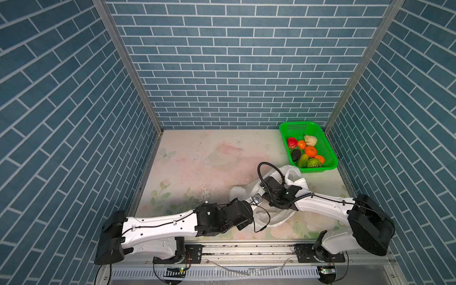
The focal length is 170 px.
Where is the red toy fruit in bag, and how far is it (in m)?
(292, 143), 1.085 m
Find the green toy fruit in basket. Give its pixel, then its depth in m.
(311, 162), 0.986 m
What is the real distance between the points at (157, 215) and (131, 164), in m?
0.308
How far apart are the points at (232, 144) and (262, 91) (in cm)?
38.1
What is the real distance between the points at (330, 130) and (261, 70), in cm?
68.8
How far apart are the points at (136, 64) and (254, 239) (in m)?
1.061
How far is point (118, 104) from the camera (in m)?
0.840
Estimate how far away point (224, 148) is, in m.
1.143
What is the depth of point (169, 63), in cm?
92.1
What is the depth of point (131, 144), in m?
0.941
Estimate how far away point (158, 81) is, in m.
0.991
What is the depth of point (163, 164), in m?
1.064
